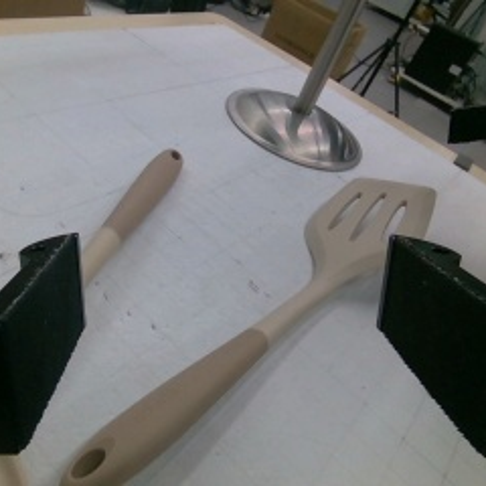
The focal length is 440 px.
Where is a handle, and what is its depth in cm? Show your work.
Location: (140, 432)
Edges: (150, 394), (183, 433)
Span in the image = sqrt((183 - 150)**2 + (433 - 394)**2) = 51 px
Actual span ~ 2.0 cm
Depth = focal length * actual span / span in the image = 440 * 2.0 / 51 = 17.3 cm
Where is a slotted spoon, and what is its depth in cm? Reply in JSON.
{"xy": [377, 205], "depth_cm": 32.5}
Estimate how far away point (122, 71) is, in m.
0.431
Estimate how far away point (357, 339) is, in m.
0.263
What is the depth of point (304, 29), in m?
2.032
